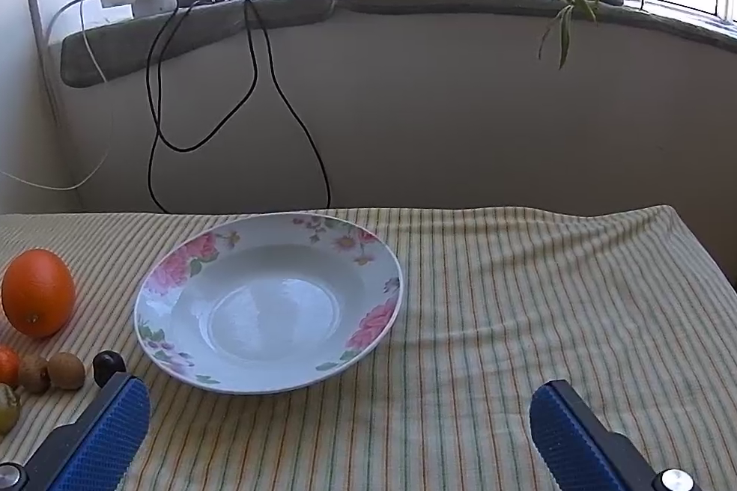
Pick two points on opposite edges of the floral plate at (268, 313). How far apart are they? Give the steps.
True size ≈ 17.3 cm
Edges: (132, 319), (404, 289)
Apparent size = √((404 - 132)² + (319 - 289)²) = 274 px
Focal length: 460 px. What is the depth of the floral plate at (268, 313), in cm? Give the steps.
Distance = focal length · true size / apparent size = 460 · 17.3 / 274 = 29.0 cm
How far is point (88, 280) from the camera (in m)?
0.364
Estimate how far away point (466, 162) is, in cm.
57.4
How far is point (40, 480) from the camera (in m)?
0.062
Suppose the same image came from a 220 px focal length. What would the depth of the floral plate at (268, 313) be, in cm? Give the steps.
Distance = focal length · true size / apparent size = 220 · 17.3 / 274 = 13.9 cm
